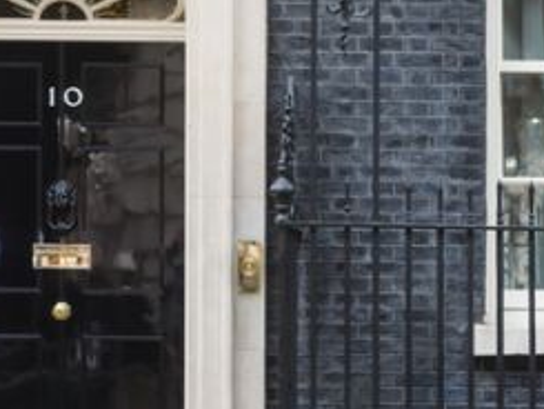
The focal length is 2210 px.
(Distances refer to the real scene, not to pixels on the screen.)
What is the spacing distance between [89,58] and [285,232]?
167 centimetres

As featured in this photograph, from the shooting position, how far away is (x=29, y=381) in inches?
423

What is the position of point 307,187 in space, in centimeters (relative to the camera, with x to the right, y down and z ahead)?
(17, -8, 1041)

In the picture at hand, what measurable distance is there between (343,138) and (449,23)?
2.45ft

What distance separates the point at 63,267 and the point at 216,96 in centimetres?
114

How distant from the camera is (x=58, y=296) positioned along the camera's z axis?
10.7 metres

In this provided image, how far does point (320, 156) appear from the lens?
34.3ft

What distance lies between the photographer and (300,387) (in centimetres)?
1043

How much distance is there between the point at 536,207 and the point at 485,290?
0.51 meters

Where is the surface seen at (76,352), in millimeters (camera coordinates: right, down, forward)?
(-943, 713, 10725)

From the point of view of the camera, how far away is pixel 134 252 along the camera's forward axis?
422 inches

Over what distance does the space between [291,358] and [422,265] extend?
3.67ft

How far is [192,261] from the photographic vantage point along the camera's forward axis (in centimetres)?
1046

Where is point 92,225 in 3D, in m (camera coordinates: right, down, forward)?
(-0.87, 0.10, 10.70)

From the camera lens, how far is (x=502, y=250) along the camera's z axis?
32.2ft

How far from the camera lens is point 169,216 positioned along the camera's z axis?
10700 millimetres

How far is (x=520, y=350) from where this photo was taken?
10.4 m

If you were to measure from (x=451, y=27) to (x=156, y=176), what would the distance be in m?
1.59
